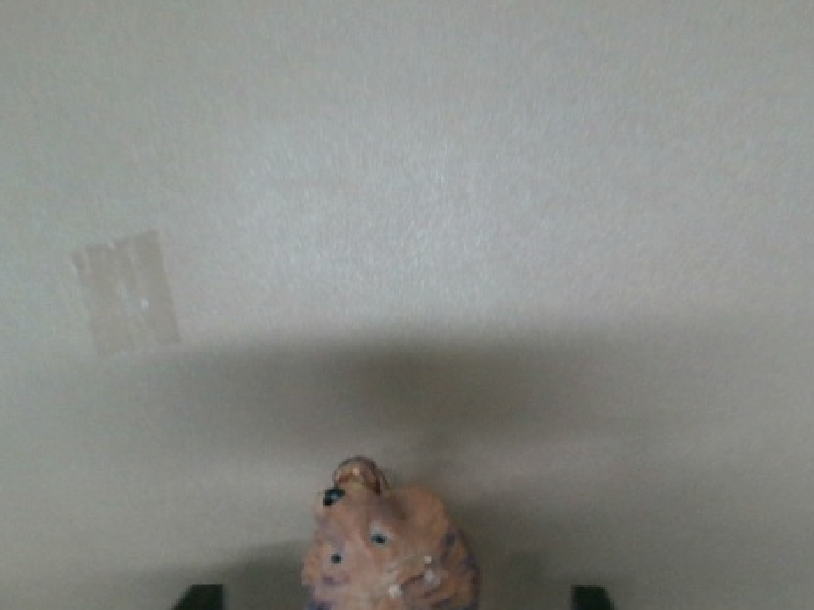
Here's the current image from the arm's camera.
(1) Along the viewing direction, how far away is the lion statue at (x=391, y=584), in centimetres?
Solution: approximately 10.6 centimetres
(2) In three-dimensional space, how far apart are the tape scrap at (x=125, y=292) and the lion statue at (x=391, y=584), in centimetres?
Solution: approximately 11.5 centimetres
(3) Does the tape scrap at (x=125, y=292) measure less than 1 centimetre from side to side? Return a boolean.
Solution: false
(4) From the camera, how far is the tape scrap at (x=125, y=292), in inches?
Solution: approximately 7.0 inches
